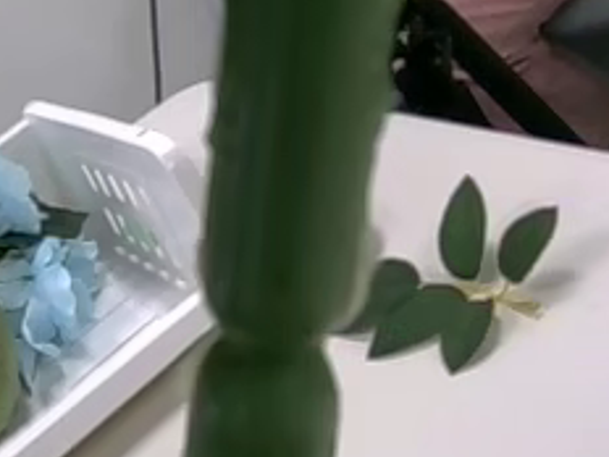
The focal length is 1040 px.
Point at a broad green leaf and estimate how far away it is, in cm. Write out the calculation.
Location: (460, 240)
Edge pixels: (462, 185), (462, 277)
Size in pixels = 277 - 185 = 92 px
Physical size ~ 5.2 cm
Distance = focal length * physical size / size in pixels = 1040 * 5.2 / 92 = 58.8 cm
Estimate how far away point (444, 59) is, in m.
1.03
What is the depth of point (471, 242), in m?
0.55
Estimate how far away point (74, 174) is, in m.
0.79
